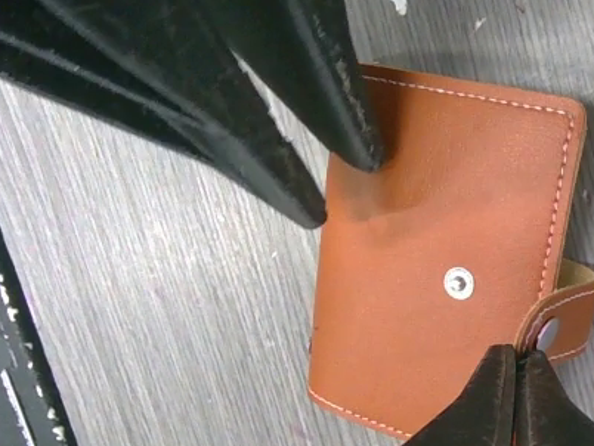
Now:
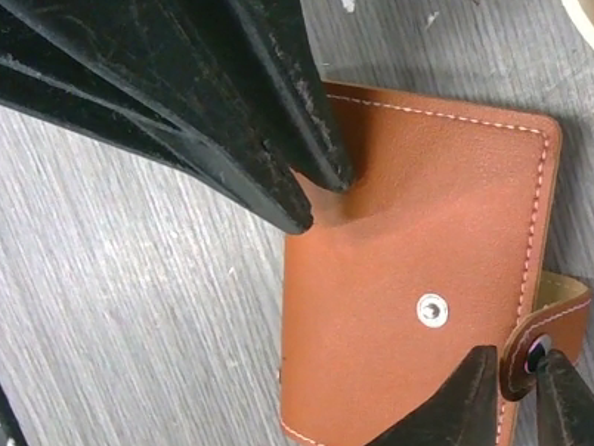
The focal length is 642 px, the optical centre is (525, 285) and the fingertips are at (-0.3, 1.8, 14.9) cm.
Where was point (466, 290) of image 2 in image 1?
[491, 264]
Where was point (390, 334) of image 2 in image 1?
[418, 306]
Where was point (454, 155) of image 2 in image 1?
[483, 135]
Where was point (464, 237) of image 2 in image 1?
[491, 214]
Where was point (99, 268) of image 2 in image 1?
[148, 247]
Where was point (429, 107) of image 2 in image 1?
[461, 88]
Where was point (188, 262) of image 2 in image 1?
[233, 244]
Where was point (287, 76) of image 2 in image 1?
[327, 56]
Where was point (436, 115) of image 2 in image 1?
[467, 97]
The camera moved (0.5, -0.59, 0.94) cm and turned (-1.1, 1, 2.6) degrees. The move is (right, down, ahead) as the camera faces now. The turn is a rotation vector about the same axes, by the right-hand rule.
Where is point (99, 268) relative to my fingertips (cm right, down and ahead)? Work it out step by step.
In image 1: (148, 247)
Lens distortion: small
Corrected for the turn = (148, 247) rotated by (1.1, -1, -2.6) degrees = (131, 252)
Parallax in x = 131 - 99 = 32 px
Pixels from centre = 131 - 525 = -394 px
Depth = (focal length × move right - pixels from centre × move ahead) / parallax = (642 × 0.5 - (-394) × 0.94) / 32 = (321 - (-370.36)) / 32 = 691.36 / 32 = 21.6 cm
Right of the camera ≈ -14.5 cm
Down from the camera ≈ -0.6 cm
From the fingertips = (right, down, depth) - fingertips = (-14.5, -0.6, 21.6) - (-0.3, 1.8, 14.9) = (-14.2, -2.4, 6.7) cm
Between the fingers? no
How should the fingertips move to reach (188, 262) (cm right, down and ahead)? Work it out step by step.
In image 1: (233, 244)
Lens distortion: small
Corrected for the turn = (233, 244) rotated by (1.1, -1, -2.6) degrees = (217, 245)
Parallax in x = 217 - 188 = 29 px
Pixels from centre = 217 - 525 = -308 px
Depth = (focal length × move right - pixels from centre × move ahead) / parallax = (642 × 0.5 - (-308) × 0.94) / 29 = (321 - (-289.52)) / 29 = 610.52 / 29 = 21.1 cm
Right of the camera = (x - centre x) × depth / focal length = (188 - 525) × 21.1 / 642 = -11.1 cm
Down from the camera = (y - centre y) × depth / focal length = (262 - 285) × 21.1 / 642 = -0.8 cm
From the fingertips = (right, down, depth) - fingertips = (-11.1, -0.8, 21.1) - (-0.3, 1.8, 14.9) = (-10.8, -2.6, 6.2) cm
Between the fingers? no
